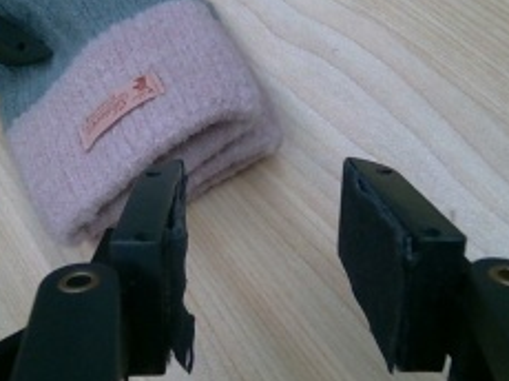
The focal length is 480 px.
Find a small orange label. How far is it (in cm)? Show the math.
Location: (142, 89)
Opposite edges: (81, 136), (156, 78)
Size in pixels = sqrt((156 - 81)^2 + (136 - 78)^2) = 95 px
True size: about 3.3 cm
Distance = focal length * true size / size in pixels = 480 * 3.3 / 95 = 16.7 cm
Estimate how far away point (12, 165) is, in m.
0.19
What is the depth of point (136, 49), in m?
0.17
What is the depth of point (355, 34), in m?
0.19
